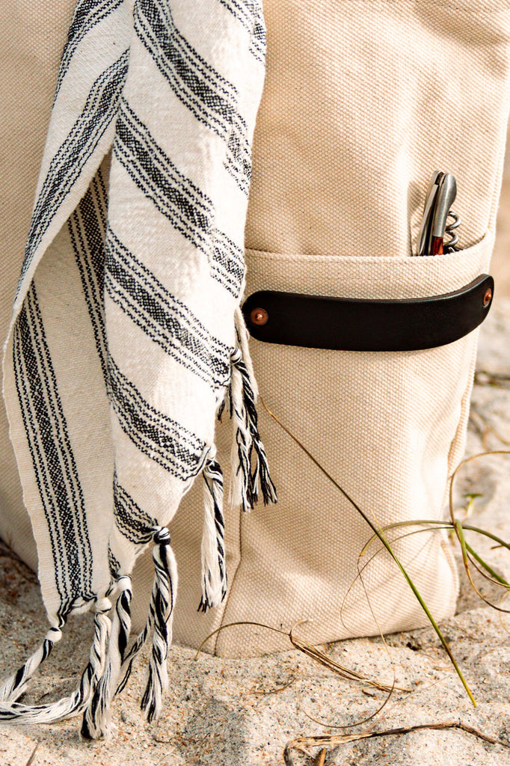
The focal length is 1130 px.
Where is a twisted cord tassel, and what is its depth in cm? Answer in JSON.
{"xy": [161, 621], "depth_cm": 60.8}
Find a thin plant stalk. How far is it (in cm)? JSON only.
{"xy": [387, 548], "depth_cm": 67.7}
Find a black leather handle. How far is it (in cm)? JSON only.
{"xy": [369, 320], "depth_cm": 64.5}
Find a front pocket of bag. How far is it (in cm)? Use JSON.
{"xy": [357, 447], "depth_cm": 67.2}
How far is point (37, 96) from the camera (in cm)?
64.2
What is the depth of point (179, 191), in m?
0.582
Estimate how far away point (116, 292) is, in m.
0.592
